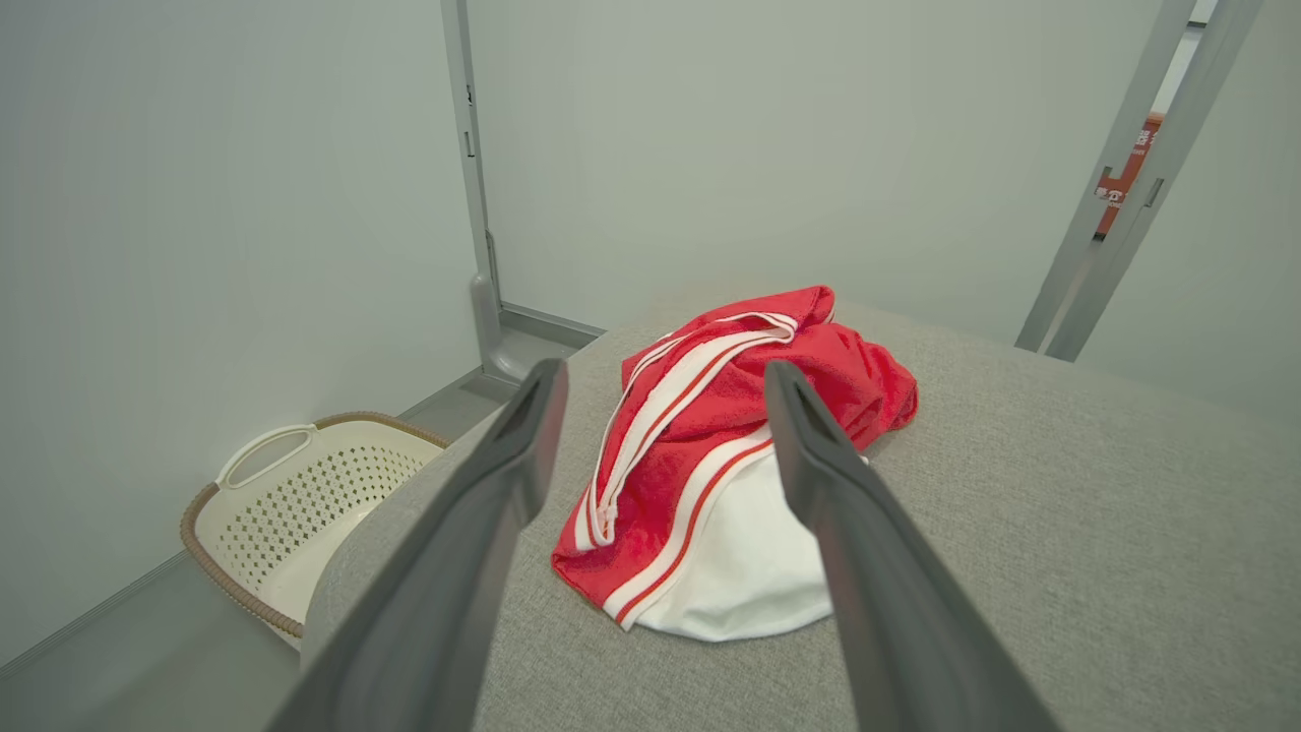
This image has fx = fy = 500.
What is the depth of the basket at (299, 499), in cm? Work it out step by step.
Actual size ≈ 25.2 cm
Opposite edges: (229, 596), (363, 413)
Size in the image = √((363 − 229)² + (596 − 413)²) = 227 px
Distance from the camera = focal length × actual size / size in the image = 500 × 25.2 / 227 = 55.5 cm
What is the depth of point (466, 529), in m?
0.067
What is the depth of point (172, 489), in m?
0.501
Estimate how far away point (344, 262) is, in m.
0.607
